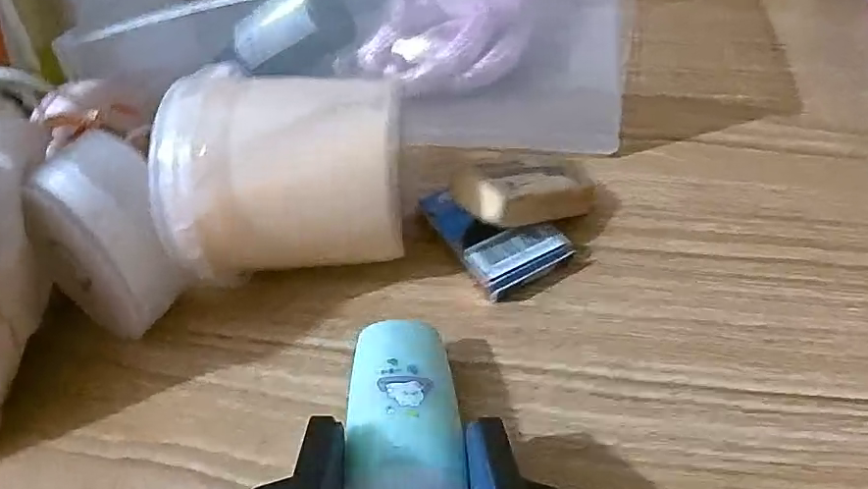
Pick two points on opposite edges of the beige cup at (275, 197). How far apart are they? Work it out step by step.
True span ≈ 5.5 cm
Edges: (272, 77), (277, 270)
Span in the image = √((277 - 272)² + (270 - 77)²) = 193 px
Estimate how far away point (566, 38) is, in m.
0.171
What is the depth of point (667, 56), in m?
0.244
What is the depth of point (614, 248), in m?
0.168
